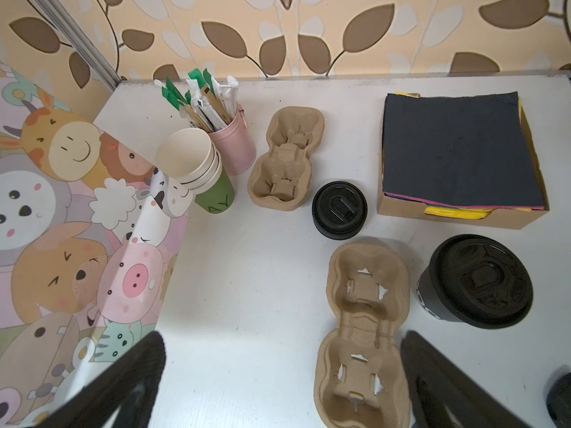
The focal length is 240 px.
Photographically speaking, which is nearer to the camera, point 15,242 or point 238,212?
point 15,242

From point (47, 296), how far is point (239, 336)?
23.9cm

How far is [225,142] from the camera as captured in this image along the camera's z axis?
0.421 metres

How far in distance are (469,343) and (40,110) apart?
532 mm

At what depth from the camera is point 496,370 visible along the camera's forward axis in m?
0.304

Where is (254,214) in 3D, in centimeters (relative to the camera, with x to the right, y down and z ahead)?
(-5.7, 0.0, 45.1)

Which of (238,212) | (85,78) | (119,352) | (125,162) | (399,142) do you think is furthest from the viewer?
(85,78)

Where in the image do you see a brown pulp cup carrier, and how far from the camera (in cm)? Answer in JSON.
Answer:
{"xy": [364, 334], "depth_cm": 30.8}

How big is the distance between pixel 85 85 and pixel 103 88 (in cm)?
5.9

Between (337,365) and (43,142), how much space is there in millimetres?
394

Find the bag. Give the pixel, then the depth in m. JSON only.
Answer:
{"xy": [25, 241], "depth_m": 0.193}

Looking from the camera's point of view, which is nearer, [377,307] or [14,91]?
[14,91]

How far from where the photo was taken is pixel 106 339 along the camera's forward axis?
220 millimetres

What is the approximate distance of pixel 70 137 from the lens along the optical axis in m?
0.227

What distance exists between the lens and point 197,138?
358 mm

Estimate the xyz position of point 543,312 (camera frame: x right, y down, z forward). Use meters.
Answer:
(0.336, 0.121, 0.320)

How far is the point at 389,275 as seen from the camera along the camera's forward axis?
0.349 metres

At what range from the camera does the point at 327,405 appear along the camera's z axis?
0.293 m

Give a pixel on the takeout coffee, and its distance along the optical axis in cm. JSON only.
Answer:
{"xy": [475, 282], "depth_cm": 24.3}

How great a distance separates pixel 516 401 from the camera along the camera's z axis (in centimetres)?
29.0
